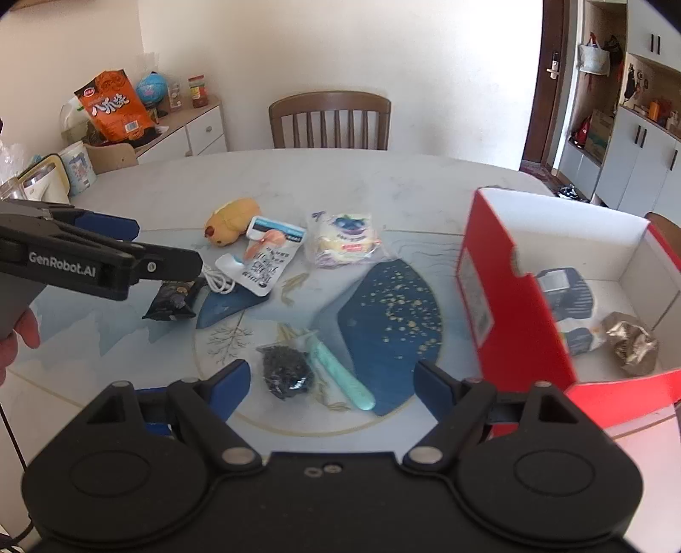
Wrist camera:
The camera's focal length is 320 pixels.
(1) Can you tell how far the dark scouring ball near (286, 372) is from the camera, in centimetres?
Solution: 23.1
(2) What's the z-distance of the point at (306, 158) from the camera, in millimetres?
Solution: 588
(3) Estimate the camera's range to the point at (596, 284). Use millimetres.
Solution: 320
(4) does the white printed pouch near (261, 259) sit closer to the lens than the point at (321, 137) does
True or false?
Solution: True.
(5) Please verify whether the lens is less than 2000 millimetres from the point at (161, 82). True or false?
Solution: True.
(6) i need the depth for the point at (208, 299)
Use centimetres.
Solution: 32.7
